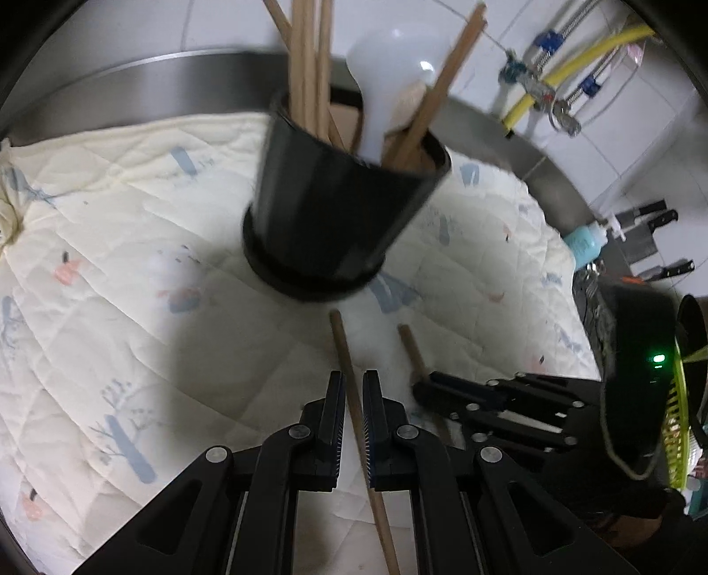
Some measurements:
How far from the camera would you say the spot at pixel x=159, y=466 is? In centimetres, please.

10.3

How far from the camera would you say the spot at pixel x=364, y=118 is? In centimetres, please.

15.0

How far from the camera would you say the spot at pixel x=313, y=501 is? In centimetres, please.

12.8

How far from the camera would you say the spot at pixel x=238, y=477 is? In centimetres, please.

6.6

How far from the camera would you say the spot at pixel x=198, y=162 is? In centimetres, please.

19.4

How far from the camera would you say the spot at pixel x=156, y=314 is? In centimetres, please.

13.9

